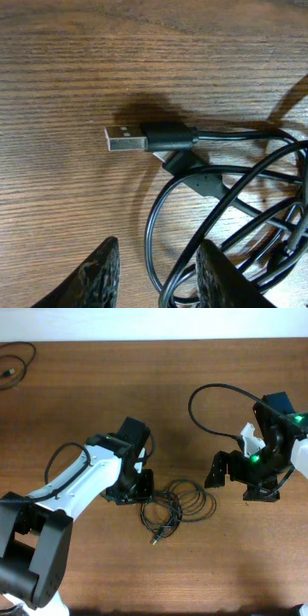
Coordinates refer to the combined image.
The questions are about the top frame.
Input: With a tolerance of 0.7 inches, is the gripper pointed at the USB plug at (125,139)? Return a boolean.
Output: false
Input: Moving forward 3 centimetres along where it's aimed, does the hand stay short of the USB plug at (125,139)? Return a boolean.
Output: false
